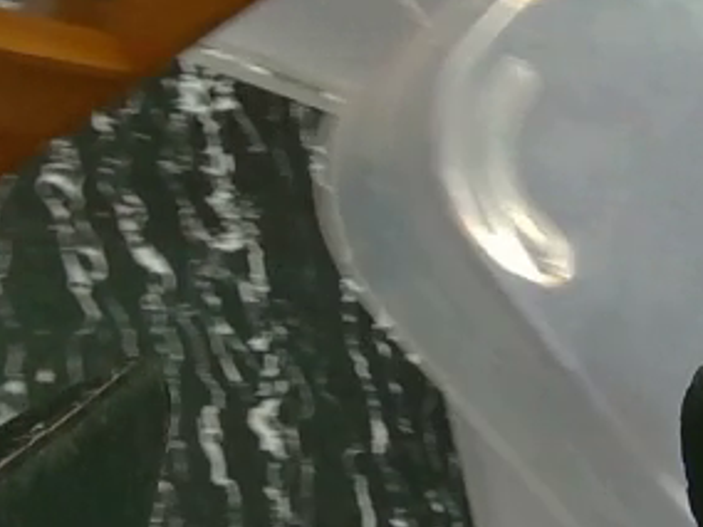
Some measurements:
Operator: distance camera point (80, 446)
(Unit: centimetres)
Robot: 11.8
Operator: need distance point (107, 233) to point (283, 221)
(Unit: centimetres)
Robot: 18.0
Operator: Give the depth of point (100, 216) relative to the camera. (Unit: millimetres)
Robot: 637
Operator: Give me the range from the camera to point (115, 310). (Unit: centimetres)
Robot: 61.8
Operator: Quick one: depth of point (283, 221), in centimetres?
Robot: 78.2
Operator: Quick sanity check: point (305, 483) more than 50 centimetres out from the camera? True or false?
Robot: True
